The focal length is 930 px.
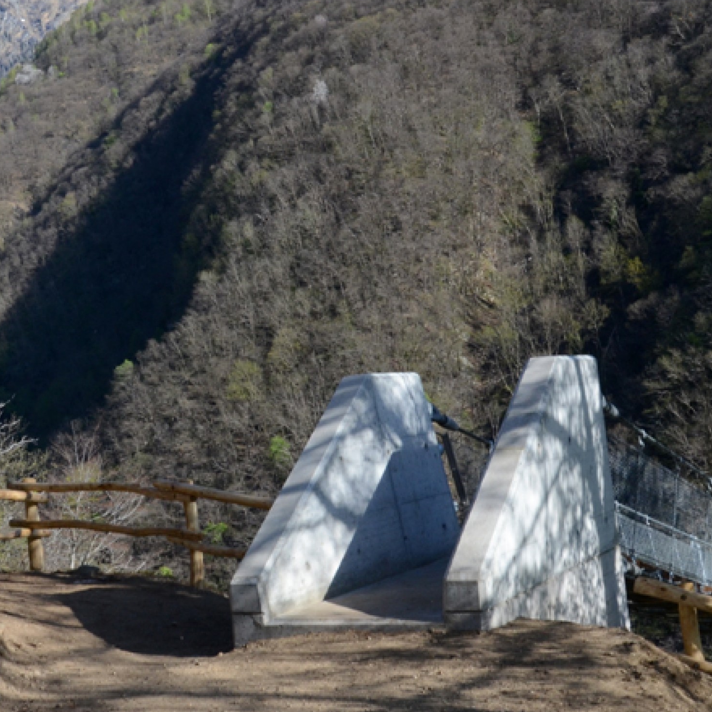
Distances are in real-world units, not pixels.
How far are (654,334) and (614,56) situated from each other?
28602 millimetres

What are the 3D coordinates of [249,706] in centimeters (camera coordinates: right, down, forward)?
(-43, 142, 387)

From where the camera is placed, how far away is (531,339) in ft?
183

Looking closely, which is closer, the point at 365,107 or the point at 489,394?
the point at 489,394

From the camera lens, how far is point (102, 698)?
14.1ft

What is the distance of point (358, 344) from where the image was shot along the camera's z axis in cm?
5318

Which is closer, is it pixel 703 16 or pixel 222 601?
pixel 222 601

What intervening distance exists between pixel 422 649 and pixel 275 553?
3.55 ft

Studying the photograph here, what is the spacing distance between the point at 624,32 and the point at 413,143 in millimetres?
20381

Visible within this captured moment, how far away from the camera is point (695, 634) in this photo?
15.8 feet

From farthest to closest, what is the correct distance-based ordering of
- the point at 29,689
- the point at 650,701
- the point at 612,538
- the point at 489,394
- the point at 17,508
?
the point at 489,394 > the point at 17,508 > the point at 612,538 > the point at 29,689 > the point at 650,701

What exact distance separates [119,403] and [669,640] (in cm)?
4380

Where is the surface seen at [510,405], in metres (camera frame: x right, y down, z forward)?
(0.98, 0.31, 5.86)

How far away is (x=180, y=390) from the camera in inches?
2282

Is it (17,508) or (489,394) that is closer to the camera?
(17,508)

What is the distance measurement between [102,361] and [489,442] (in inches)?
2877

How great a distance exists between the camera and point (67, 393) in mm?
74661

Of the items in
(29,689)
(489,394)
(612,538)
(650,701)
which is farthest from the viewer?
(489,394)

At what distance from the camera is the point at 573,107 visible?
69.2 metres

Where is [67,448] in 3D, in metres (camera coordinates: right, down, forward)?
(-18.68, 5.95, 60.80)

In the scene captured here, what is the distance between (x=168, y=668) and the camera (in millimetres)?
4684

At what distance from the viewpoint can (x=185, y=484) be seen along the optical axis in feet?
24.7

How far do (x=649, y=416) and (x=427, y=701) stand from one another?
140 ft
